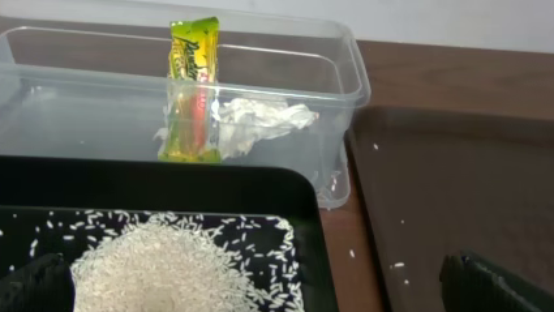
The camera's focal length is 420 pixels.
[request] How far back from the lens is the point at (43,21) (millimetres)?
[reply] 373 millimetres.
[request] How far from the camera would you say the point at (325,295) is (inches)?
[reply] 10.0 inches.
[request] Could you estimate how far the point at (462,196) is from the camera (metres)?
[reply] 0.370 metres.
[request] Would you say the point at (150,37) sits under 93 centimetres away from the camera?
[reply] Yep.
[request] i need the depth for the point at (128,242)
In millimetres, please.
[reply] 289 millimetres.
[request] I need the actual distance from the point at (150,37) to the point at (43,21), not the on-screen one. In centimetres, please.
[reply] 9.9 centimetres.
